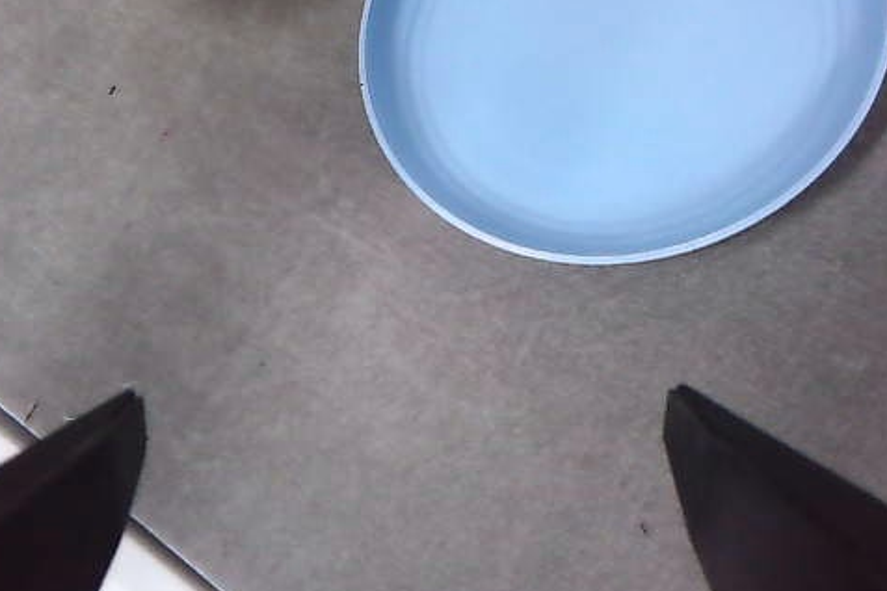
Operator: After a pan to centre the blue plate near (629, 23) that stops halfway, on which side of centre does the blue plate near (629, 23) remain, right or left?
Robot: right
Operator: After spinning the image half a turn, is the blue plate near (629, 23) on the right-hand side?
Robot: no
